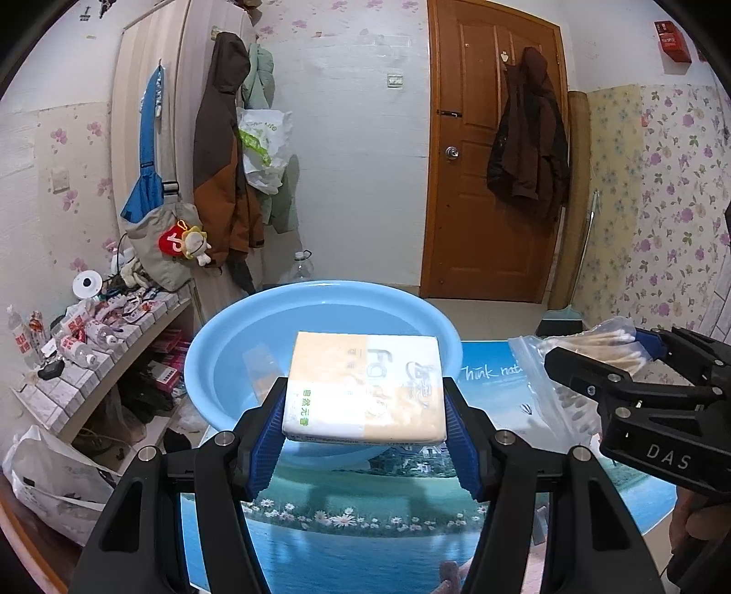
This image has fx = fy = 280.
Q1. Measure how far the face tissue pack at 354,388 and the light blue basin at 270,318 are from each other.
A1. Best guess: 258 millimeters.

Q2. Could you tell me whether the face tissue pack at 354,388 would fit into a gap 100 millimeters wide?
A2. yes

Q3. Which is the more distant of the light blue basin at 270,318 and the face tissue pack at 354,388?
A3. Looks like the light blue basin.

